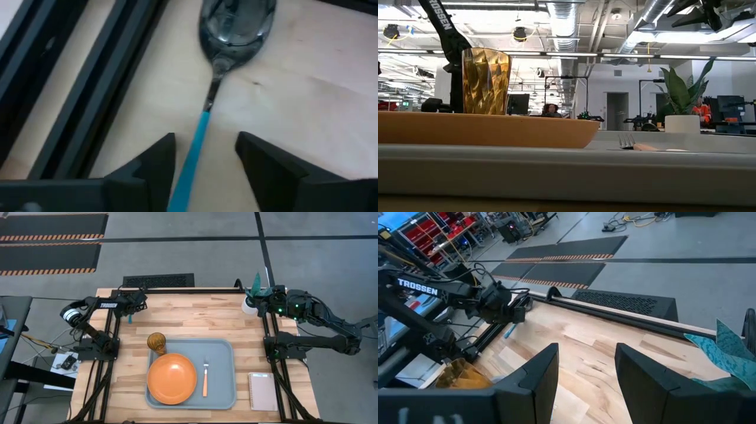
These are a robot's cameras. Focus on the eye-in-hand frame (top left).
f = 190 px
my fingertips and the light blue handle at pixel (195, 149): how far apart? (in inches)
Approximately 0.6 inches
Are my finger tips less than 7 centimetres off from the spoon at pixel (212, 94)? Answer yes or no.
Yes
